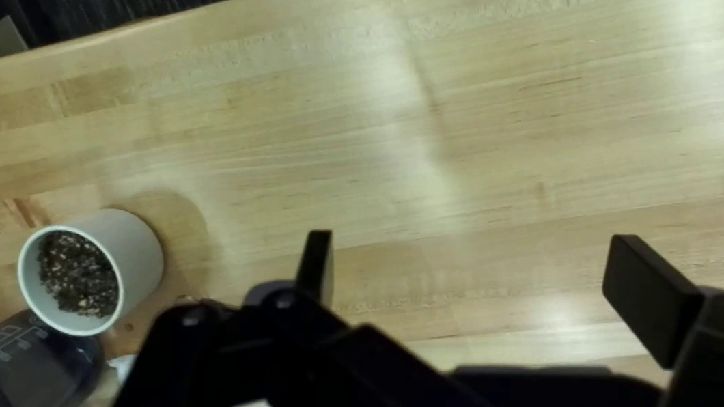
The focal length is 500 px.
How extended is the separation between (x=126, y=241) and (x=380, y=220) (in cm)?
18.0

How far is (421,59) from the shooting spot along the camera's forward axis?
1.043 ft

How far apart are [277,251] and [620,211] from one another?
23.8 centimetres

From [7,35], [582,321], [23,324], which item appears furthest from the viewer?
[7,35]

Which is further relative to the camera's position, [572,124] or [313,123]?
[313,123]

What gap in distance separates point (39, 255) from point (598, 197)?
388mm

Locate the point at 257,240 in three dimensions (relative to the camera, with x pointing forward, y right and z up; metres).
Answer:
(0.375, -0.077, -0.027)

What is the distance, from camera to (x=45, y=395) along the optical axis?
1.224ft

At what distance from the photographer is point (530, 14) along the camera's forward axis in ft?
0.982

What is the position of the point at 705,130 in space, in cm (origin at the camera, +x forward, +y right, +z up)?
(29.7, 20.9, 4.4)

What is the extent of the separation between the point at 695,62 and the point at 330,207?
0.806 ft

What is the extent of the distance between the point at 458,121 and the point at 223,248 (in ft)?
0.648

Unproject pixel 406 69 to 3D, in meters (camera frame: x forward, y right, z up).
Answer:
(0.321, 0.029, 0.086)

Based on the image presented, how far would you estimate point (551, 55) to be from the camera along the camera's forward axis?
0.303m

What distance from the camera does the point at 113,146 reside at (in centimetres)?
37.8

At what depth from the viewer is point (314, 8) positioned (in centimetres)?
32.2

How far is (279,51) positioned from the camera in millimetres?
335

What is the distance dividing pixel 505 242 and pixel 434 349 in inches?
3.83

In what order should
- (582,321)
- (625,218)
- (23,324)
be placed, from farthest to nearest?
1. (23,324)
2. (582,321)
3. (625,218)

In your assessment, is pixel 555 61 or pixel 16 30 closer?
pixel 555 61

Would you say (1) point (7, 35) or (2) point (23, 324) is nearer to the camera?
(2) point (23, 324)

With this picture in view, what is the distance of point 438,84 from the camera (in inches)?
12.60

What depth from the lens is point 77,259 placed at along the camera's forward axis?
14.55 inches
